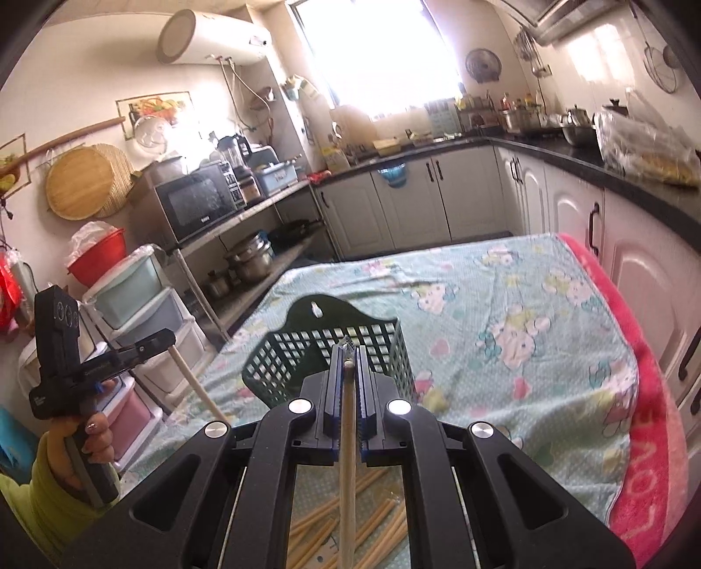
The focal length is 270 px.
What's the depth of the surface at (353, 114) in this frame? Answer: ~1.918 m
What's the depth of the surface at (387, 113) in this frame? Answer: ~1.867 m
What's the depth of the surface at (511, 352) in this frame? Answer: ~0.302 m
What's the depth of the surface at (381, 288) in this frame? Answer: ~0.562 m
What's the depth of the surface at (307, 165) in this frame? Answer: ~1.960 m
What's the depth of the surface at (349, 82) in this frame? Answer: ~1.835 m
